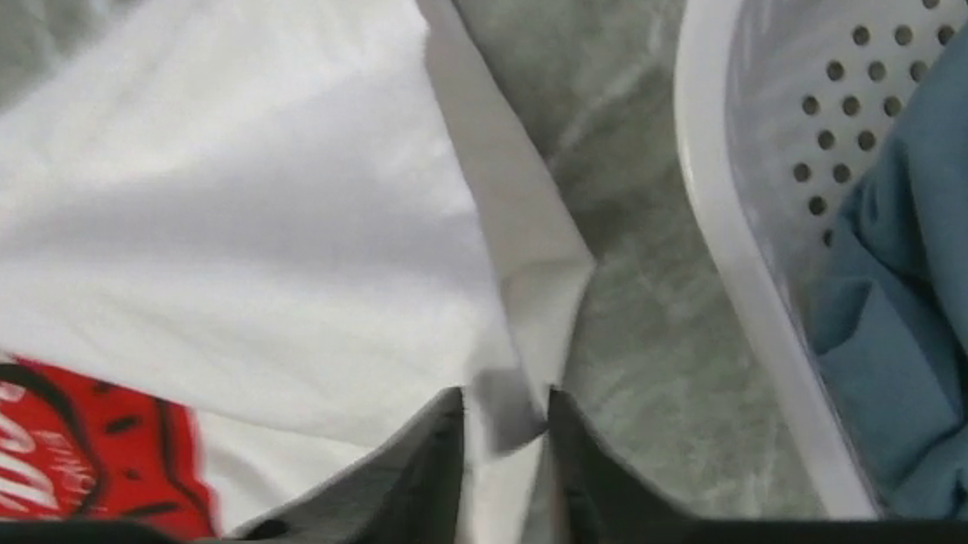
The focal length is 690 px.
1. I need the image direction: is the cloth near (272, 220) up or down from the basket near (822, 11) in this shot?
down
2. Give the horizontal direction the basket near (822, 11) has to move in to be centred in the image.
left
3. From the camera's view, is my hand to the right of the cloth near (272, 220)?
Yes
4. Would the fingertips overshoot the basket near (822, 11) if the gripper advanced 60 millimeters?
No
